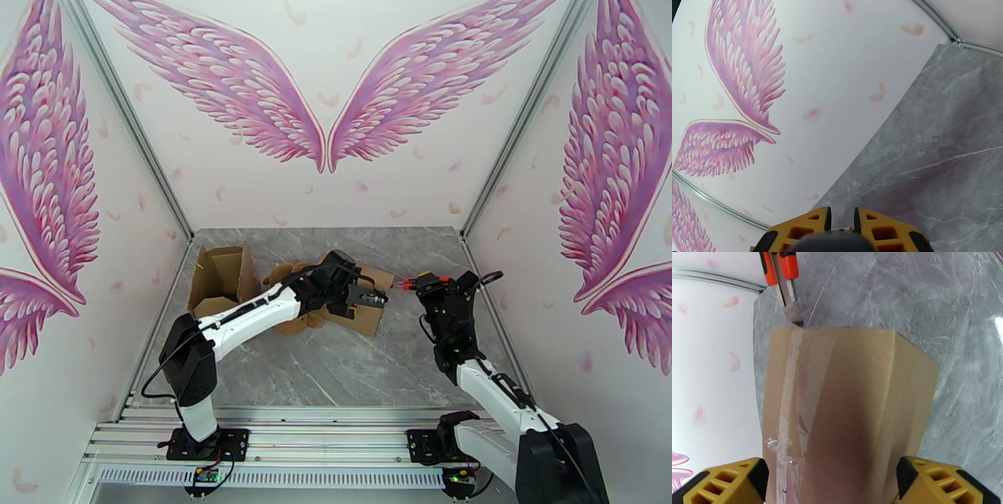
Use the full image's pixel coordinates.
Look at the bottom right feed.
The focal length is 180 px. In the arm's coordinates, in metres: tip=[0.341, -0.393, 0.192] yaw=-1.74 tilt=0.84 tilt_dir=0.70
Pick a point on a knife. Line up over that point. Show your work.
Knife: pixel (780, 268)
Going straight down, the gripper lands at: (850, 460)
Error right in the picture ≈ -0.044 m
Error up in the picture ≈ 0.137 m
Picture right, in the arm's axes = (cos(yaw), sin(yaw)) = (cos(-1.74), sin(-1.74)) = (-0.168, -0.986)
Picture up, in the arm's axes = (-sin(yaw), cos(yaw)) = (0.986, -0.168)
Move = error right × picture right + error up × picture up = -0.044 × (-0.168, -0.986) + 0.137 × (0.986, -0.168) = (0.142, 0.020) m
Target = tip + move = (0.341, -0.393) + (0.142, 0.020) = (0.483, -0.373) m
Distance to move = √(0.142² + 0.020²) = 0.143 m
Lined up before the move (within 0.02 m)? 0.143 ≥ 0.02, so no
